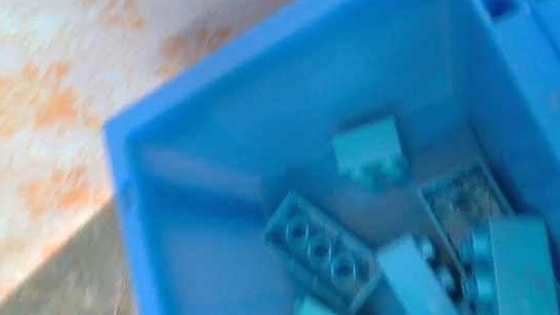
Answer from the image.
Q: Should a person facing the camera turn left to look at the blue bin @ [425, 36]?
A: yes
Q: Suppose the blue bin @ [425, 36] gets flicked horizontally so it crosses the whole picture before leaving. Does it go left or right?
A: left
